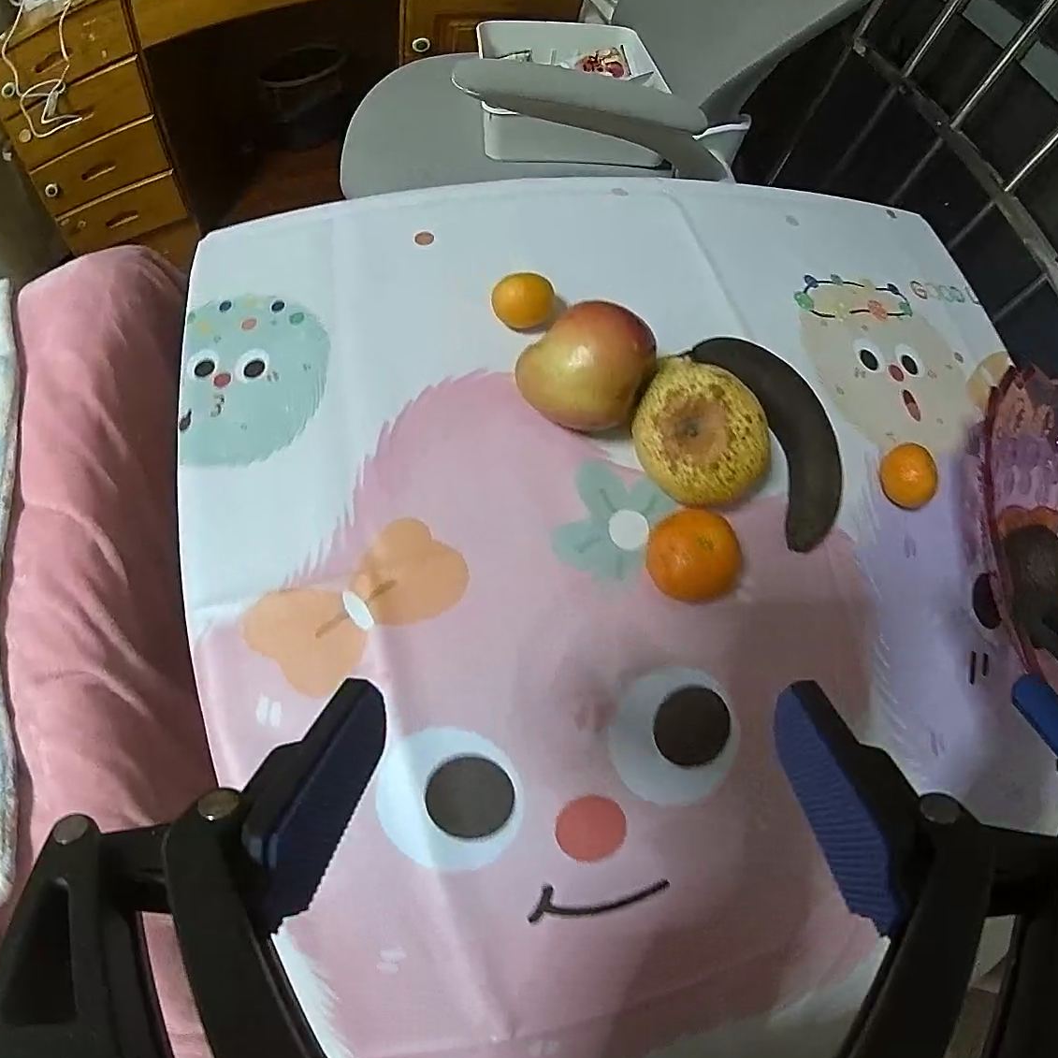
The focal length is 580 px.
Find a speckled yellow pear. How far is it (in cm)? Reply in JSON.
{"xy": [701, 440], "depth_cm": 26.0}
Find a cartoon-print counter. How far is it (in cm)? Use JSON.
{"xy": [483, 933], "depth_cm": 22.3}
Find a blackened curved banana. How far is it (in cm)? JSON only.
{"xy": [791, 435], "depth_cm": 30.7}
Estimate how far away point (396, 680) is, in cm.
25.1
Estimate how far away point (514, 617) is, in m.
0.270
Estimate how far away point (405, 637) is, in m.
0.257
